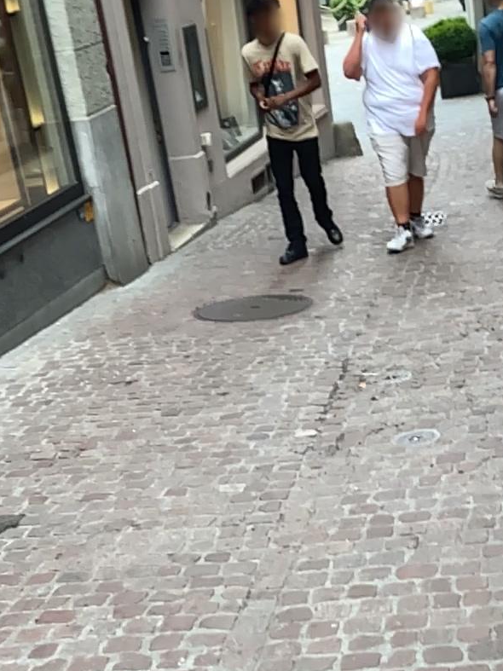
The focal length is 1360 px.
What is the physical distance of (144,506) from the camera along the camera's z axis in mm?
4781

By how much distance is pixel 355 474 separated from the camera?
4.78 m

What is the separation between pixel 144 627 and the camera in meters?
3.80

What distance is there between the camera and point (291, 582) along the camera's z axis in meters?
3.95
